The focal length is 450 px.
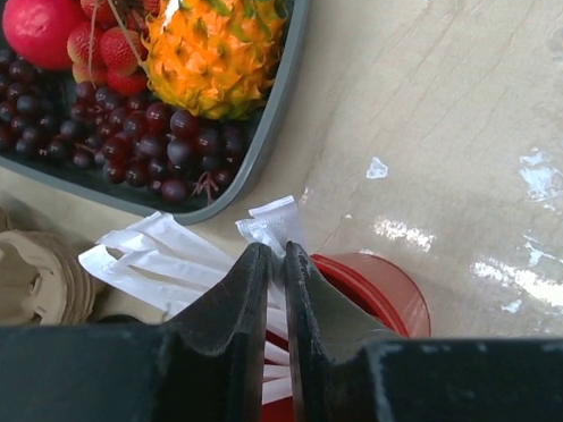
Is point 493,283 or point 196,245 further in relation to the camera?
point 493,283

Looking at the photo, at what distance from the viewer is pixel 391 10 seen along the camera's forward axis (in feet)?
1.15

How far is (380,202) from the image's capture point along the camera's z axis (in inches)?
13.43

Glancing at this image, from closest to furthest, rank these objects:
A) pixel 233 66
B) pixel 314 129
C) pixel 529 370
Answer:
1. pixel 529 370
2. pixel 233 66
3. pixel 314 129

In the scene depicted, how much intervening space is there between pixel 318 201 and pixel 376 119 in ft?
0.26

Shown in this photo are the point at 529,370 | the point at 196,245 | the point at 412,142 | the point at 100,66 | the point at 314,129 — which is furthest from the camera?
the point at 100,66

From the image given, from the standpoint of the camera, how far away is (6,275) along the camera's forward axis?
393 millimetres

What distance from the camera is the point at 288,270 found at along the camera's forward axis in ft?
0.42

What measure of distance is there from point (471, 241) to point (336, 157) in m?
0.12

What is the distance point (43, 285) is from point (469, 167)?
0.38 meters

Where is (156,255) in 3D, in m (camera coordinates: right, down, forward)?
(-0.045, 0.016, 0.162)

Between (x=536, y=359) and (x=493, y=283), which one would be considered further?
(x=493, y=283)

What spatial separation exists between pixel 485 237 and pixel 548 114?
0.10 meters

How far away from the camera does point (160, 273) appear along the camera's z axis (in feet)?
0.56

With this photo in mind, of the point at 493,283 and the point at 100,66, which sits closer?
the point at 493,283

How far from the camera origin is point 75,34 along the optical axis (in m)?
0.38

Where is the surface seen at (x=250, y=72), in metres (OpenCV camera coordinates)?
(-0.022, -0.096, 0.306)

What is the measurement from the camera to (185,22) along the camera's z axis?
288 millimetres

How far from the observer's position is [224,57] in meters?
0.29

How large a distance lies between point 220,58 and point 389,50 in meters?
0.14

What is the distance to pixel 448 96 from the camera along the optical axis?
0.33m

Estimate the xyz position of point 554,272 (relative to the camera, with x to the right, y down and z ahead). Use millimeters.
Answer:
(183, 41, 298)

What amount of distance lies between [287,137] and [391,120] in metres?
0.09
